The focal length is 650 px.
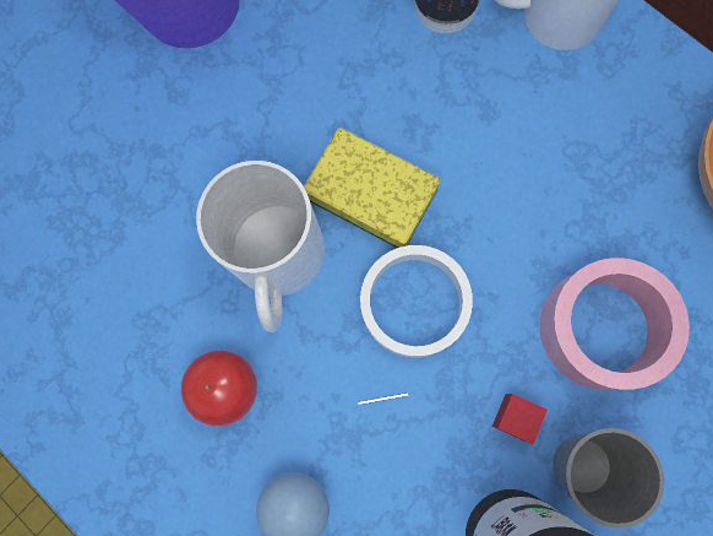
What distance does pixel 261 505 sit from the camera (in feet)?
1.601

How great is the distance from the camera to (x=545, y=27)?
0.576m

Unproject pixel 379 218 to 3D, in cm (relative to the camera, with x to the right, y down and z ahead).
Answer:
(1.9, -4.1, 54.2)

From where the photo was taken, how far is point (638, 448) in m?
0.468

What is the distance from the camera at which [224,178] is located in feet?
1.557

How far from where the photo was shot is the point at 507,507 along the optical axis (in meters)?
0.463

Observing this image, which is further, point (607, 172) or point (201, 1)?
point (607, 172)

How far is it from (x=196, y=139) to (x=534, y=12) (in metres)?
0.320

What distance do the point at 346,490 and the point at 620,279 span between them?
11.01 inches

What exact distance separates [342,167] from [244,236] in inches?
4.14

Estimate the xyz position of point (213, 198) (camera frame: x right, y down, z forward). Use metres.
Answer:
(-0.106, -0.052, 0.482)

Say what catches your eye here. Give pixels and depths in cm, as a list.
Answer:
- mug [262, 232]: 57.1 cm
- cup [610, 476]: 51.9 cm

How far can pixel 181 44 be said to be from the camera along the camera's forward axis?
23.71 inches

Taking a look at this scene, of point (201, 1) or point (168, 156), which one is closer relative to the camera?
point (201, 1)

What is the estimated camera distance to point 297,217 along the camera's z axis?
1.878ft

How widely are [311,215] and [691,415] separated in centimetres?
34.9

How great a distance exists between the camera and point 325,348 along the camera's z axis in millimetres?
554

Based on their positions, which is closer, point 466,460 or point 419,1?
point 466,460
